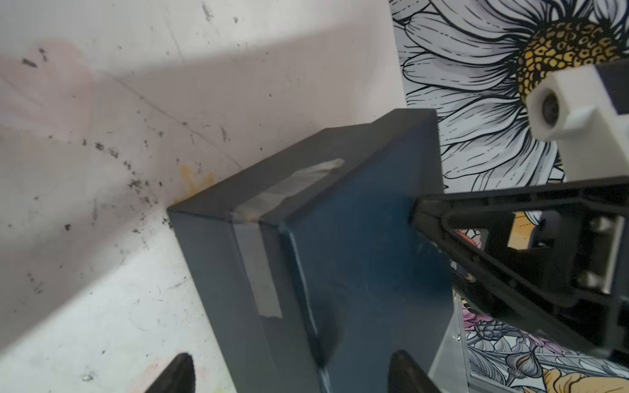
Let me know the depth of the point at column 440, row 380.
(A) 72.3in
(B) 36.7in
(C) 18.6in
-> (C)
What's the length of the vector from the point at column 588, row 263 to the point at column 316, row 36?
(A) 13.0in
(B) 7.3in
-> (B)
how about the point at column 588, row 263, is it farther than 4in from the camera
(A) No
(B) Yes
-> (B)
Depth of the point at column 316, row 36 from the viewer?
(A) 8.3in
(B) 16.9in
(C) 34.6in
-> (A)
